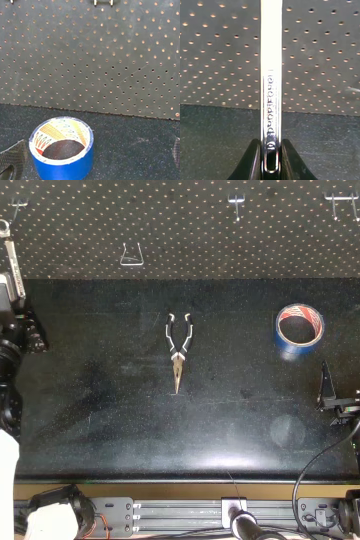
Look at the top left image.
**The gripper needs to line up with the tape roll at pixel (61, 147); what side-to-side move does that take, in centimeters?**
Approximately 6.9cm to the left.

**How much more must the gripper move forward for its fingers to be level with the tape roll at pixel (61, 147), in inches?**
Still 5.0in.

